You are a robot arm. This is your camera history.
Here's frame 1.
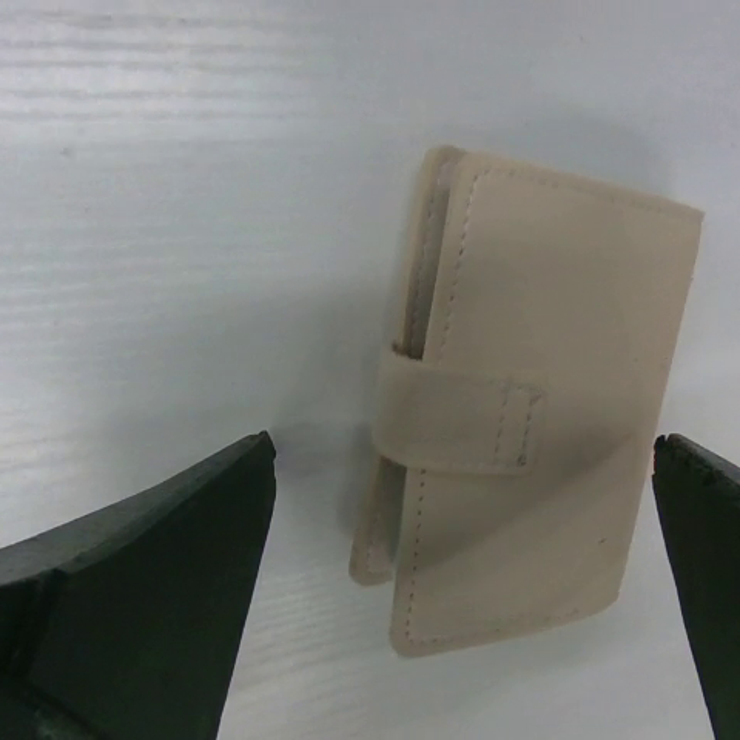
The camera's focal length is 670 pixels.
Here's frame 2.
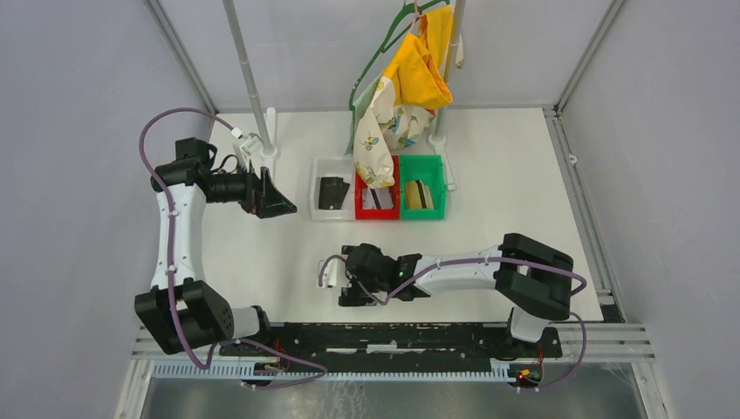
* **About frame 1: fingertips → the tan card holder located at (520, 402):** 1.9cm.
